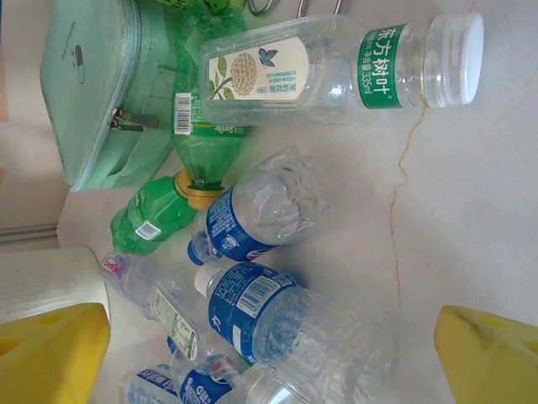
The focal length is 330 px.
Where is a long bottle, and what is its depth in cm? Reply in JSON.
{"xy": [329, 353], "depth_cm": 20.3}
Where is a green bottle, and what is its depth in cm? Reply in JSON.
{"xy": [157, 210], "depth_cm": 32.2}
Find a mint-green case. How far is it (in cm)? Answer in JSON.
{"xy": [109, 58], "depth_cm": 27.1}
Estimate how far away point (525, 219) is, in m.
0.154
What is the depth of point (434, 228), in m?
0.184
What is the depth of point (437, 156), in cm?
18.0
